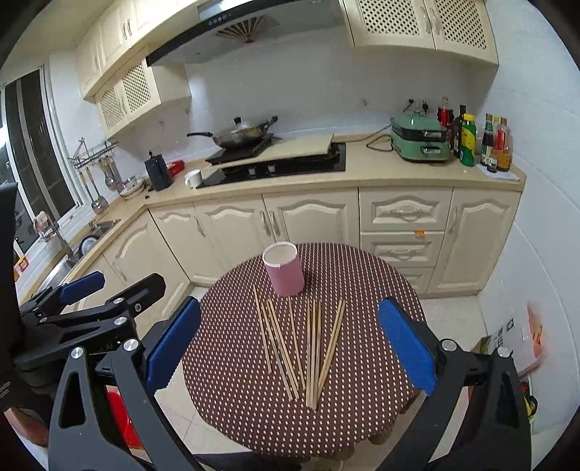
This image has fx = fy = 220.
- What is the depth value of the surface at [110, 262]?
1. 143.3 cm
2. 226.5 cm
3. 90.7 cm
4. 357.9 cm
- 3
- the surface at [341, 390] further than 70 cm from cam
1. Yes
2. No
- 2
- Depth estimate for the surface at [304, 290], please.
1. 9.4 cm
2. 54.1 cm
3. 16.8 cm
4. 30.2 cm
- 2
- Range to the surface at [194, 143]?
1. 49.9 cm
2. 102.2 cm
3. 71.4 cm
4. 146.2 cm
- 4
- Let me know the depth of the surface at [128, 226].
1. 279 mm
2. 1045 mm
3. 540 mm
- 2
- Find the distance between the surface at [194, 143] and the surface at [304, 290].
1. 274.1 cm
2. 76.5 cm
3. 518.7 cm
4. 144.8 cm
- 4
